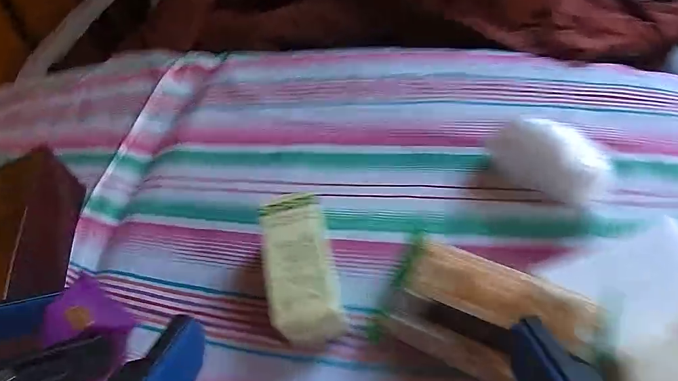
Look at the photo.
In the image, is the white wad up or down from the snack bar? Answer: up
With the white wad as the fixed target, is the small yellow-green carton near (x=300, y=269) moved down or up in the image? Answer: up
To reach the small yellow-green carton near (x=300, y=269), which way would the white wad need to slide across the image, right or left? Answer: left
